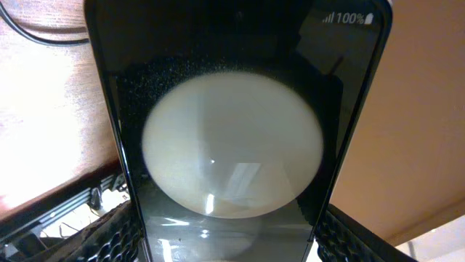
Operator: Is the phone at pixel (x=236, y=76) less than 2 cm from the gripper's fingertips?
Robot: No.
